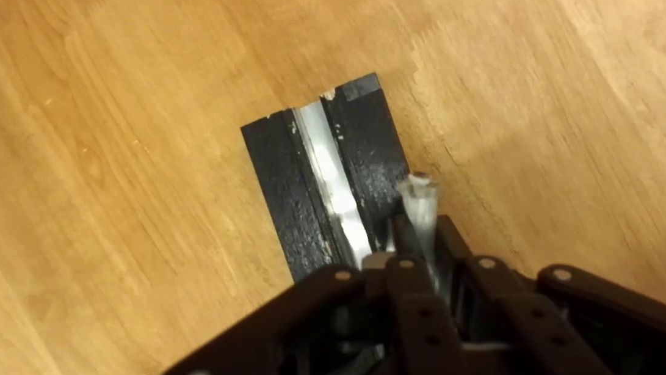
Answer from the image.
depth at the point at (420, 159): 25.1 cm.
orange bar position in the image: Not found.
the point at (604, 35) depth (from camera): 22.9 cm.
